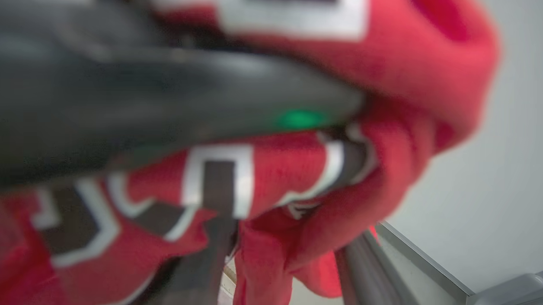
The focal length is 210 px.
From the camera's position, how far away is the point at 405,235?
620mm

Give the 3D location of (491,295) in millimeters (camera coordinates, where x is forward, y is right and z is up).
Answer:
(490, 591, -382)

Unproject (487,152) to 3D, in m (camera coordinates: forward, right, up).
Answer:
(0.435, 0.469, 0.002)

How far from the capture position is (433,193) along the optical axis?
0.534 meters

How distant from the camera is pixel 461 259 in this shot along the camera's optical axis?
0.526 m

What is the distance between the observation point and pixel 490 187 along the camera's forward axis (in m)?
0.446

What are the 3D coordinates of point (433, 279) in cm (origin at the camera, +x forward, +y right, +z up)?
(59.8, 50.2, -39.3)

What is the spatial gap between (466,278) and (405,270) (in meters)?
0.154

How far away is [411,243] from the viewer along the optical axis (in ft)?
2.014

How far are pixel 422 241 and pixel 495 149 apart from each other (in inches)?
12.51

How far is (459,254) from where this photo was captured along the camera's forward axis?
0.527 metres

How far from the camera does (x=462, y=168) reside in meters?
0.475

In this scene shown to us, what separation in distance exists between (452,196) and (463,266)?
216 mm

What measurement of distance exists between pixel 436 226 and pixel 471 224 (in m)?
0.078

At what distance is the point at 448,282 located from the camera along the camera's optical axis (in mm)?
598

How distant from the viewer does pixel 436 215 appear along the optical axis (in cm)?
54.4

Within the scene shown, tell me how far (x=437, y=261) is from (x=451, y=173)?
0.929ft
